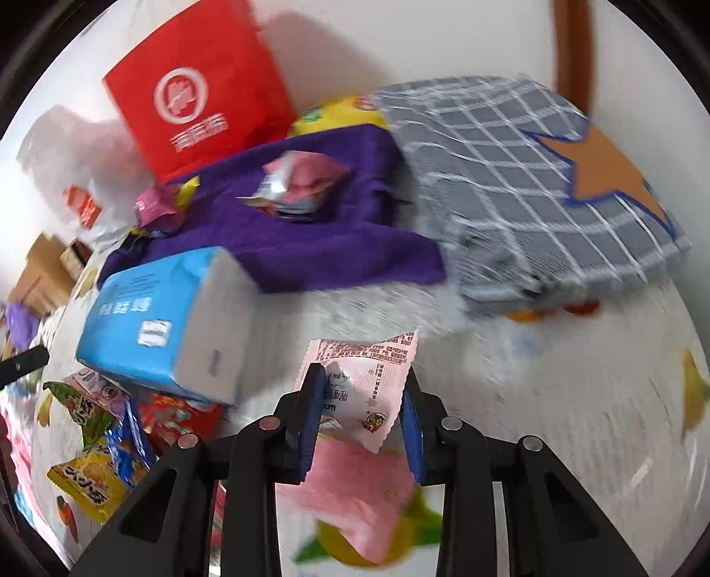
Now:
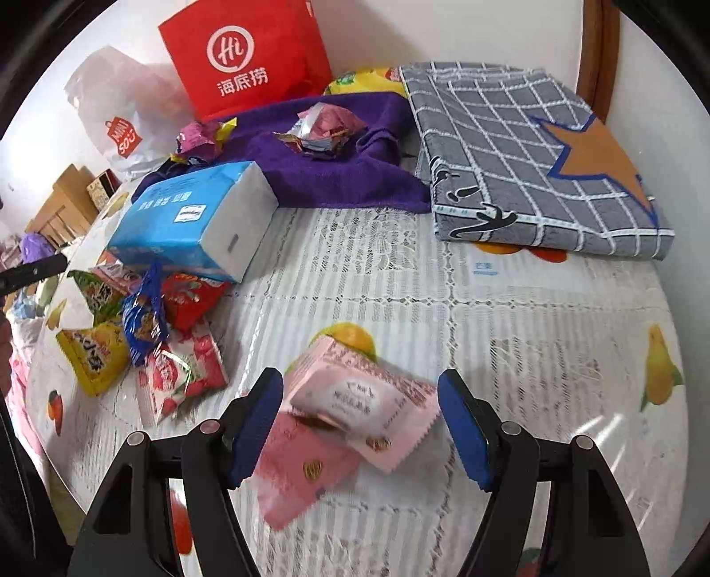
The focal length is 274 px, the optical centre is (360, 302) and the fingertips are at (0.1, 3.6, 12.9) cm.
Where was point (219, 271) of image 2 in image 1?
[206, 398]
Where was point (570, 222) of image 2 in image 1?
[604, 265]
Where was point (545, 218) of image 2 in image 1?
[583, 271]
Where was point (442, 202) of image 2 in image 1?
[480, 285]
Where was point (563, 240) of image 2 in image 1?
[602, 291]
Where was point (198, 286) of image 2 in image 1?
[186, 417]
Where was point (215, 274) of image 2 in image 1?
[202, 398]
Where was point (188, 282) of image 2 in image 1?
[174, 410]
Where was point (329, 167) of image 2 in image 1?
[318, 243]
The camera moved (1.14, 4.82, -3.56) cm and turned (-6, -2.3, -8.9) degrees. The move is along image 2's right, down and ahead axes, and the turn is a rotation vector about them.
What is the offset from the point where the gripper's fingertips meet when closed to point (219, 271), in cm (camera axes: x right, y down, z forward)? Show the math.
Match in image 1: (206, 398)
Lens distortion: too large to triangulate
Depth by eye: about 17.2 cm
Right of the camera: about -9.8 cm
Down from the camera: about -2.1 cm
From the fingertips = (right, down, depth) - fingertips = (-9.8, -2.1, 17.2) - (0.1, 3.6, 12.9) = (-9.9, -5.7, 4.3) cm
Is that point where the fingertips would close? no
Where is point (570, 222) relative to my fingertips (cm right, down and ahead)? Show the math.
Match in image 1: (604, 265)
Lens distortion: too large to triangulate
Depth by eye: about 14.8 cm
Right of the camera: about 15.2 cm
Down from the camera: about -5.8 cm
From the fingertips = (right, down, depth) - fingertips = (15.2, -5.8, 14.8) - (0.1, 3.6, 12.9) = (15.1, -9.4, 1.9) cm
Is that point where the fingertips would close? no
